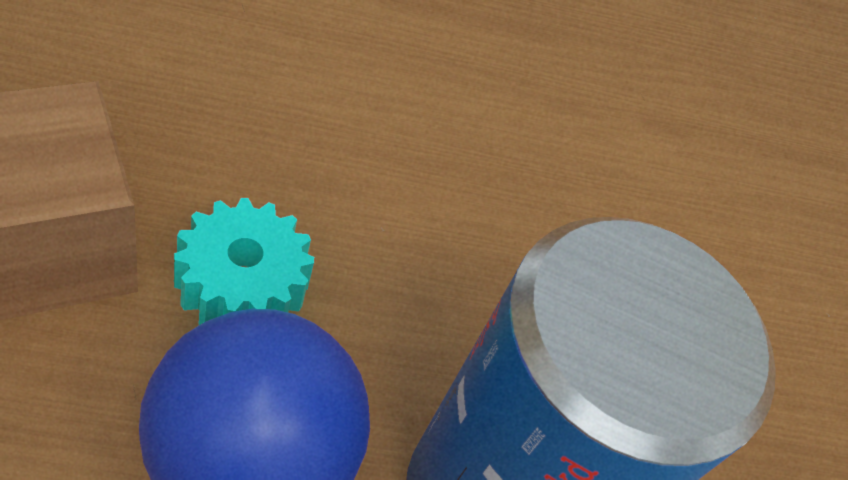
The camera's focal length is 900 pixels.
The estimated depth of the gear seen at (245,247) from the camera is thirteen inches.
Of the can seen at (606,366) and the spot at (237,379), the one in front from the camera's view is the can seen at (606,366).
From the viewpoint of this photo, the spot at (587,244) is nine inches away.
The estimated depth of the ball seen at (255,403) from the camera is nine inches.
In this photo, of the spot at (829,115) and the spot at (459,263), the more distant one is the spot at (829,115).
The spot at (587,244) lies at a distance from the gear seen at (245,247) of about six inches.
